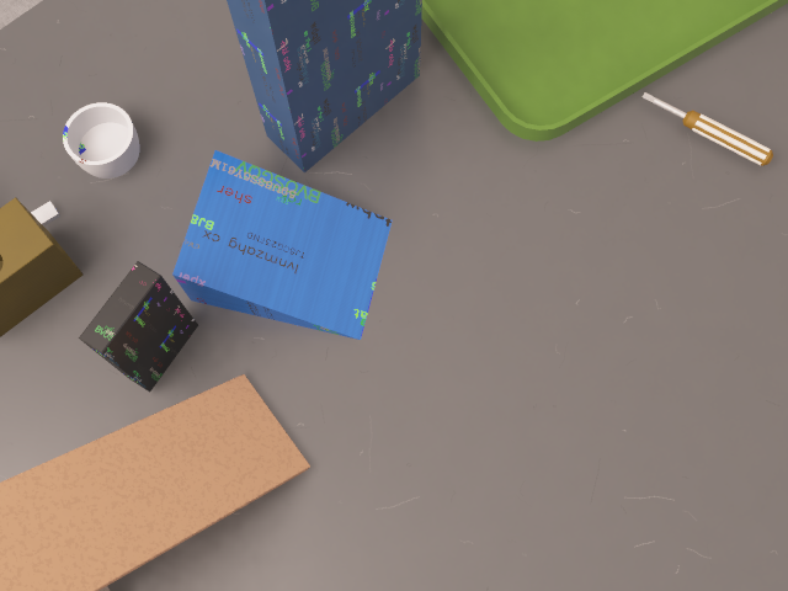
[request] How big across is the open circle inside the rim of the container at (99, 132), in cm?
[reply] 4.8 cm.
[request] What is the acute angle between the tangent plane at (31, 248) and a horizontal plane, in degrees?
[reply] 0 deg.
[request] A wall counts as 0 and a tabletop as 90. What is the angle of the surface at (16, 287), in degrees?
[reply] 0 deg.
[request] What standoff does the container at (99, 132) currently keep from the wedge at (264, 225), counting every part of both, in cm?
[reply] 7.5 cm.
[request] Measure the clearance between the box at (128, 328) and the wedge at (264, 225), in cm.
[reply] 1.3 cm.
